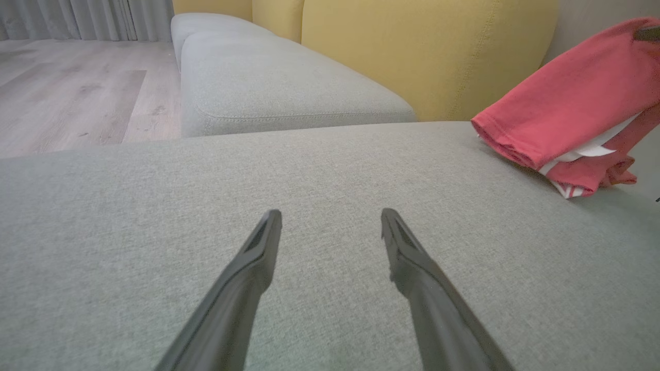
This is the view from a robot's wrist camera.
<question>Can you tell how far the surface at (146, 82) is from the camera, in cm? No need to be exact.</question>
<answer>153 cm</answer>
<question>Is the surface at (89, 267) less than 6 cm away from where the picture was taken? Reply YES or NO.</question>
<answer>NO</answer>
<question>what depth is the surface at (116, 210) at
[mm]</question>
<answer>176 mm</answer>
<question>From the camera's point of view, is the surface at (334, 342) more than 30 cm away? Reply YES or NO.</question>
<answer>NO</answer>
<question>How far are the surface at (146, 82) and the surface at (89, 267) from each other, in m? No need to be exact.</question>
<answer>1.87 m</answer>
